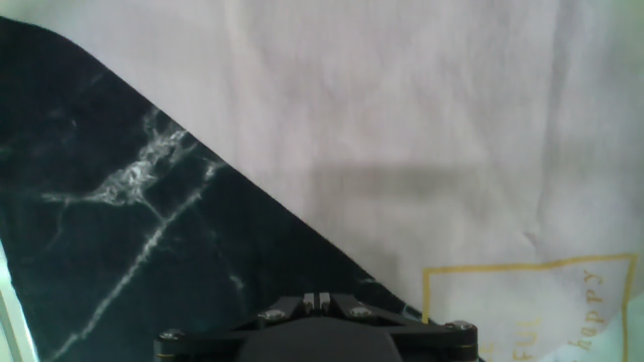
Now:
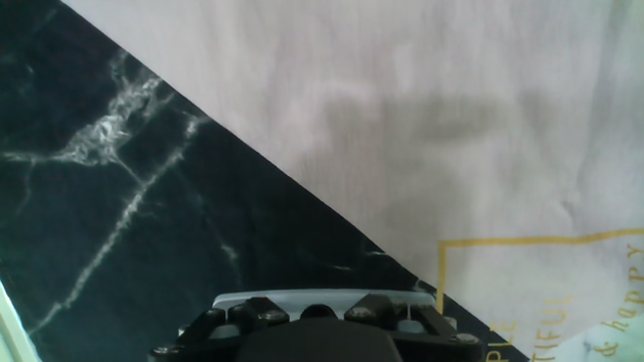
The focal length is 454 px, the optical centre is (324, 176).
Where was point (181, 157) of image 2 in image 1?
[199, 197]
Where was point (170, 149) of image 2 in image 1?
[190, 190]
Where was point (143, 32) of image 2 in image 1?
[174, 93]
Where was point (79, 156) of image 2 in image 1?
[109, 197]
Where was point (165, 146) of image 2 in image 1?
[186, 187]
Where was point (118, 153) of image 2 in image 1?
[144, 194]
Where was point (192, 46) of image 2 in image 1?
[215, 104]
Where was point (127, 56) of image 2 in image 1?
[158, 112]
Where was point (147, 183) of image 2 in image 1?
[167, 220]
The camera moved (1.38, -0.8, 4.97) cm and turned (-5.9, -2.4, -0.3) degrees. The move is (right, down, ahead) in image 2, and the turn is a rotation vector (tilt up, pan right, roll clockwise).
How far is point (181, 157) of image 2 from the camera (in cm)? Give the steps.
In image 1: (199, 197)
Lens distortion: small
Without the rotation = (199, 197) rotated by (5.9, 2.4, 0.3) degrees = (219, 150)
Parallax in x = 219 − 181 = 38 px
Pixels from centre = 219 − 324 = -105 px
Depth = (focal length × move right − pixels from centre × move ahead) ÷ parallax = (454 × 1.38 − (-105) × 4.97) ÷ 38 = (626.52 − (-521.85)) ÷ 38 = 1148.37 ÷ 38 = 30.2 cm
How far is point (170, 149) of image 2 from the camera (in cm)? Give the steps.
In image 1: (190, 190)
Lens distortion: small
Without the rotation = (190, 190) rotated by (5.9, 2.4, 0.3) degrees = (210, 143)
Parallax in x = 210 − 170 = 40 px
Pixels from centre = 210 − 324 = -114 px
Depth = (focal length × move right − pixels from centre × move ahead) ÷ parallax = (454 × 1.38 − (-114) × 4.97) ÷ 40 = (626.52 − (-566.58)) ÷ 40 = 1193.1 ÷ 40 = 29.8 cm
